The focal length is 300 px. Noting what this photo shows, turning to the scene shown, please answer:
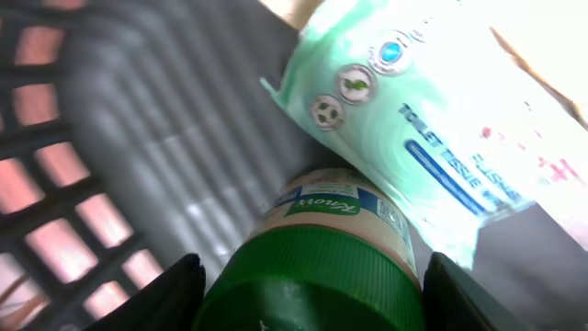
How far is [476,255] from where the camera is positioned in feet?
0.492

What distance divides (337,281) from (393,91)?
0.085 meters

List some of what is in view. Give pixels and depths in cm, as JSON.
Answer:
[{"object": "Knorr jar", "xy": [335, 213], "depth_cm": 8.9}, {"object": "pale green wipes pack", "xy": [432, 119], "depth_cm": 12.2}]

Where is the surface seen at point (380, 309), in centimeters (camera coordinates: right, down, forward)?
(1.8, 3.0, 6.2)

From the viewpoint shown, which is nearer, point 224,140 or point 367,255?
point 367,255

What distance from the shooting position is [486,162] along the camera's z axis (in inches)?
4.96

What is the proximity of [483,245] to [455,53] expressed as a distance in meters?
0.095

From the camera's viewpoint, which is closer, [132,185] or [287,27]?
[287,27]

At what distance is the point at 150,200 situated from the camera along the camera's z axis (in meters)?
0.164

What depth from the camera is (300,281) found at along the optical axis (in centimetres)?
6.5

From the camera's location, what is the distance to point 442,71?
117 mm

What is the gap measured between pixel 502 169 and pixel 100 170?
7.57 inches

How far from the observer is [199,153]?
150mm

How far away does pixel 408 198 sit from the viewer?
0.138 meters

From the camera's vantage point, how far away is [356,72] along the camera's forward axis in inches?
4.78

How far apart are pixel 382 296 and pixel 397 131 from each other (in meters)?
0.079

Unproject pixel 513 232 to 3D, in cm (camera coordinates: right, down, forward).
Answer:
(10.6, 3.2, 14.4)

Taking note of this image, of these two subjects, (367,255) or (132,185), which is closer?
(367,255)
